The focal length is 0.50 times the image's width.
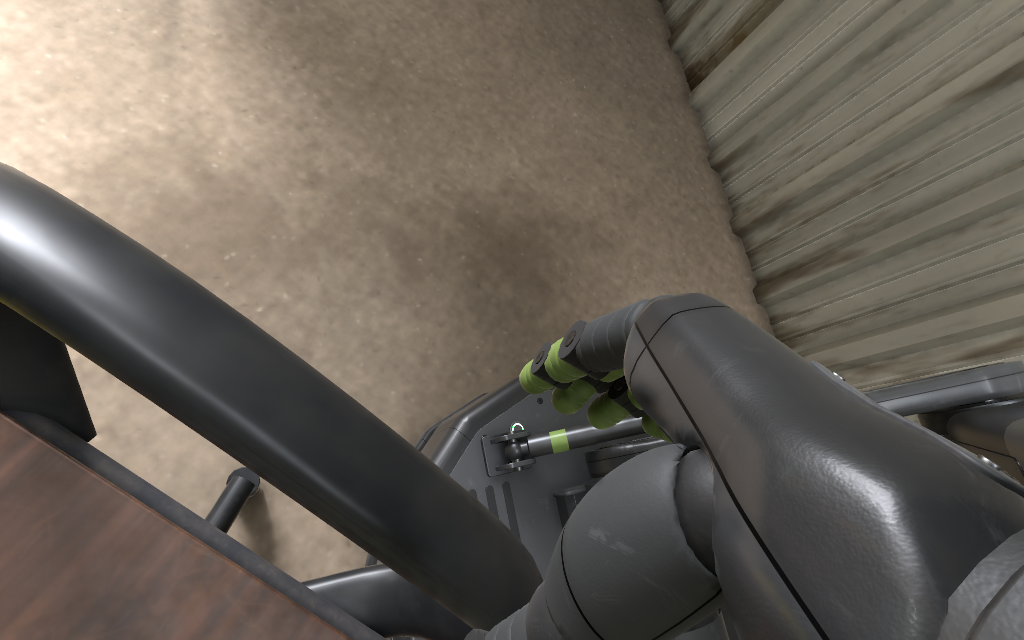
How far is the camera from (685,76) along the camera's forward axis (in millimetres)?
1483

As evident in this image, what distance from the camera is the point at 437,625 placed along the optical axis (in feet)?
1.243

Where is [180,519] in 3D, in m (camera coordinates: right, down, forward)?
(-0.221, 0.133, 0.353)

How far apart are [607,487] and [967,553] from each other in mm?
54

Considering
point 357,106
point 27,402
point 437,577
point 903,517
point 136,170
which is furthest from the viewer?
point 357,106

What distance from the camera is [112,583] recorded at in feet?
1.041

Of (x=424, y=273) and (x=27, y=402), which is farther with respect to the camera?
(x=424, y=273)

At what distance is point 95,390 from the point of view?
2.326ft

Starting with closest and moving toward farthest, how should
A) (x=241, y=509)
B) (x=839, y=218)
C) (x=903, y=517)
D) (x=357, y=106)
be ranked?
(x=903, y=517), (x=241, y=509), (x=357, y=106), (x=839, y=218)

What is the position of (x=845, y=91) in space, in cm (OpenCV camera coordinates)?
(69.4, -47.6, 110.2)

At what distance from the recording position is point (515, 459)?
62.0 cm

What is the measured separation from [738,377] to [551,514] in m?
0.599

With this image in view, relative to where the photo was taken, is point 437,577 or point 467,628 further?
point 467,628

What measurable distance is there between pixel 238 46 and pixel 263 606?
971mm

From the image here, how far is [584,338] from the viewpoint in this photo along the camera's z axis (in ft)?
0.563

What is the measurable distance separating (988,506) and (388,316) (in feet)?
2.907

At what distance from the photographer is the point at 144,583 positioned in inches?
12.73

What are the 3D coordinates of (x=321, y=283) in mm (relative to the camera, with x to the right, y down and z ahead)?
(-316, -61, 879)

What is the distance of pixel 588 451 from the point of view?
65.3 centimetres

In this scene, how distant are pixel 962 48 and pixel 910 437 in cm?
121.7

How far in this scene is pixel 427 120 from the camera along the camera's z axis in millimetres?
1073

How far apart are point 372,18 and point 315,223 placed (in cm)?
50.0
